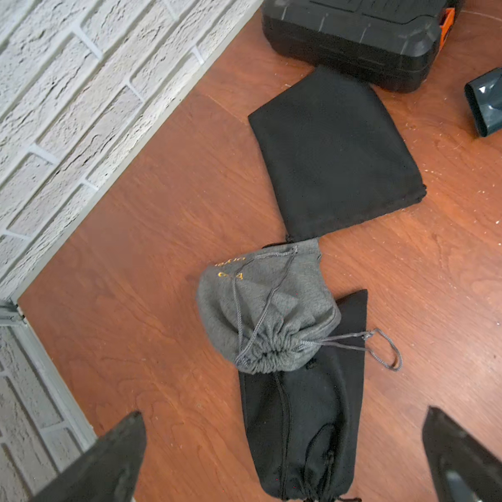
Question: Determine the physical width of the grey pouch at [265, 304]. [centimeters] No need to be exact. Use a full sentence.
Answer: From the image, the width of the grey pouch at [265, 304] is estimated at 14 cm.

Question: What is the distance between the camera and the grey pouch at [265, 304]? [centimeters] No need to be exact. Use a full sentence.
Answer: The range from the camera to the grey pouch at [265, 304] is 27 cm.

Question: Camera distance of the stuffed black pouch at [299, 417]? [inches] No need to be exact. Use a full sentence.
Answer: The stuffed black pouch at [299, 417] appears at a camera distance of 12 in.

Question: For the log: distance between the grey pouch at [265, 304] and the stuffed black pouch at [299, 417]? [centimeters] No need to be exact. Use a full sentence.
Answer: A straight line from the grey pouch at [265, 304] to the stuffed black pouch at [299, 417] would be 13 cm long.

